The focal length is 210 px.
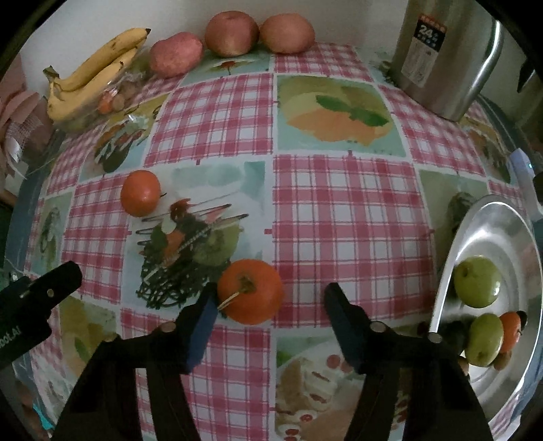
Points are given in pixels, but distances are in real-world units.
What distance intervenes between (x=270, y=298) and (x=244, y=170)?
0.096 metres

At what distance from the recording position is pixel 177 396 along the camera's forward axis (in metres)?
0.046

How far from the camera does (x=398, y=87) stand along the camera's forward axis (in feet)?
0.577

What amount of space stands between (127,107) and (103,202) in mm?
155

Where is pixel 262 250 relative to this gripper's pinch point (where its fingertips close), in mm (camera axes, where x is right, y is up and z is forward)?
(-7, 25, 4)

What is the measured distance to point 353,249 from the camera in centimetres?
12.9

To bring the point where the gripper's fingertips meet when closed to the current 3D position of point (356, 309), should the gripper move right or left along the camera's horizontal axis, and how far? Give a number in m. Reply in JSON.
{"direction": "right", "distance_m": 0.038}

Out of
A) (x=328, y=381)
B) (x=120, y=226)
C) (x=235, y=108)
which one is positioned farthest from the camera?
(x=235, y=108)

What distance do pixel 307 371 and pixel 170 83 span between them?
1.131 feet

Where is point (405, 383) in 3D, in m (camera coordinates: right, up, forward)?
(0.098, -0.110, 0.098)

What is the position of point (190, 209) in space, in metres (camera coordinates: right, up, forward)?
(-0.059, 0.018, 0.146)

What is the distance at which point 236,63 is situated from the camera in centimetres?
20.1

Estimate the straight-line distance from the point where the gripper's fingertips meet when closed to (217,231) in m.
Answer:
0.054

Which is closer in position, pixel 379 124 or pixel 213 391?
pixel 213 391

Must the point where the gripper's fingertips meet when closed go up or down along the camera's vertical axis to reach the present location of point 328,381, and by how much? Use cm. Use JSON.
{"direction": "down", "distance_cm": 6.0}

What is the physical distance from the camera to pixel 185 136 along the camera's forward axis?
166mm

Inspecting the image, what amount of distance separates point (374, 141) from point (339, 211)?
0.254 feet

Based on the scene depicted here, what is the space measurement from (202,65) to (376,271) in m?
0.319

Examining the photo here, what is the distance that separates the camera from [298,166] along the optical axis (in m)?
0.148

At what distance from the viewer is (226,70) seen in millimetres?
197

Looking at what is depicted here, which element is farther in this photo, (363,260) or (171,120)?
(171,120)

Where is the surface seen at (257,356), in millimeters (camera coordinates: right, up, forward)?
(-8, -78, 115)

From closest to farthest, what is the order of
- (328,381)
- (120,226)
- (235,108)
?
(328,381) → (120,226) → (235,108)

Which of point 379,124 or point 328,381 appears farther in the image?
point 379,124

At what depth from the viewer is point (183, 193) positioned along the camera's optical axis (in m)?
0.150

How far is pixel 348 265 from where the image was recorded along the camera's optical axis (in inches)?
4.97

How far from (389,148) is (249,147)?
11.9 centimetres
